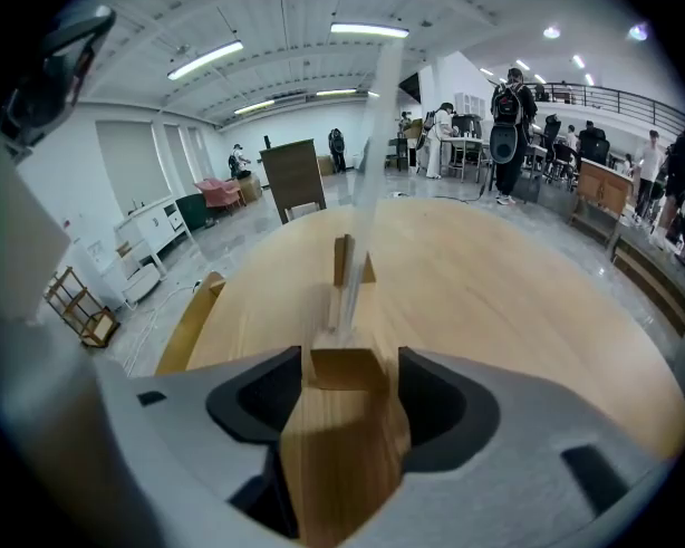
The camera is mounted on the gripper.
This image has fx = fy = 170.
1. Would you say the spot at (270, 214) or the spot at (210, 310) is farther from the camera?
spot at (270, 214)
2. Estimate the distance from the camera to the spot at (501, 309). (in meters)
0.12
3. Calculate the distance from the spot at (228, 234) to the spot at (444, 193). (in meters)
2.92
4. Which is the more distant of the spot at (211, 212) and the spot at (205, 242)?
spot at (211, 212)
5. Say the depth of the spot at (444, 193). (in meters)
1.89
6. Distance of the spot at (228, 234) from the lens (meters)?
1.90
